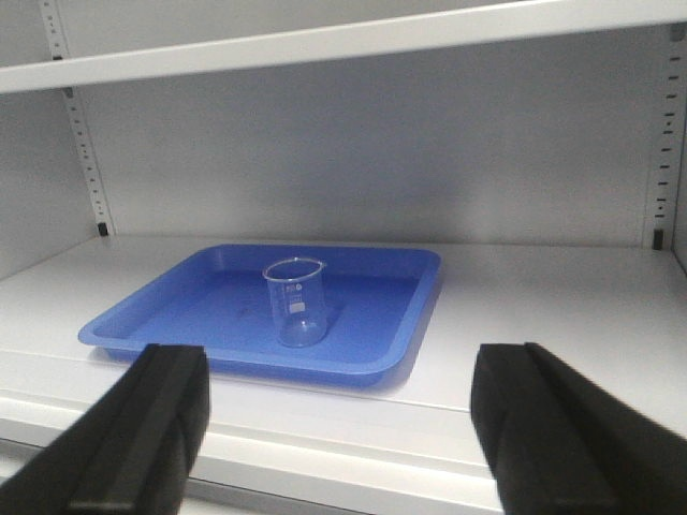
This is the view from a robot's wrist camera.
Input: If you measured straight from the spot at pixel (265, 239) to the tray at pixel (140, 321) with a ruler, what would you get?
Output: approx 285 millimeters
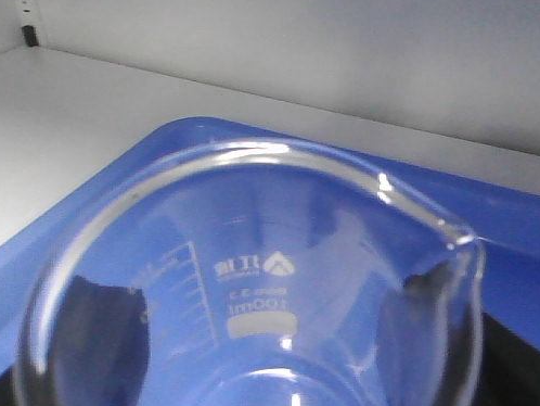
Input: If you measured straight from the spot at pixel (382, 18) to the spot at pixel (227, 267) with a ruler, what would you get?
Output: approx 379 millimeters
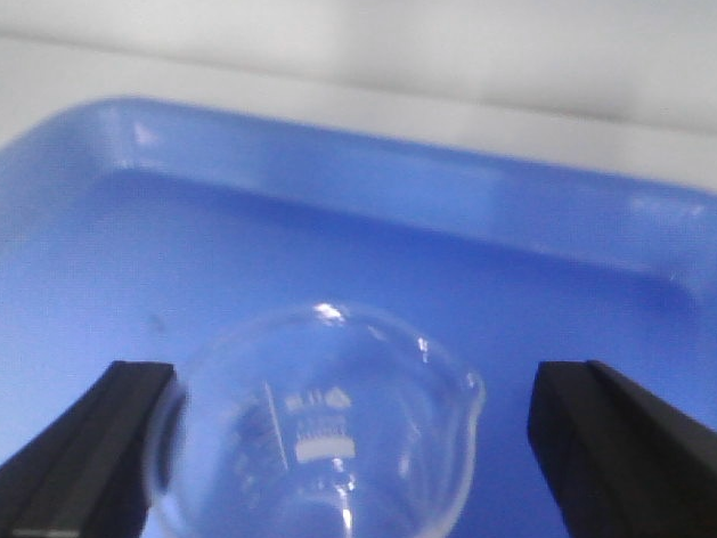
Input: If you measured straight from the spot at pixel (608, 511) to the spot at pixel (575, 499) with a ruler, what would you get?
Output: approx 14 millimeters
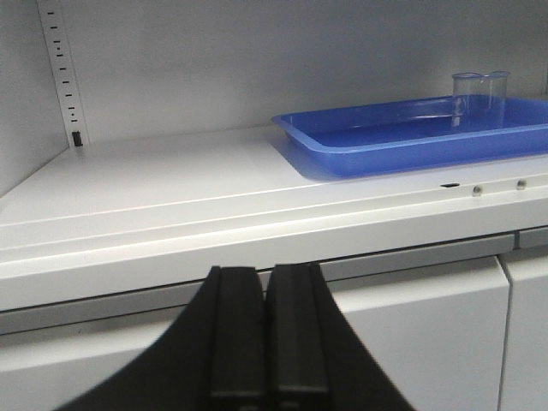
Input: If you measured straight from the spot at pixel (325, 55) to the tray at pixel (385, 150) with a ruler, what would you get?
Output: approx 391 millimeters
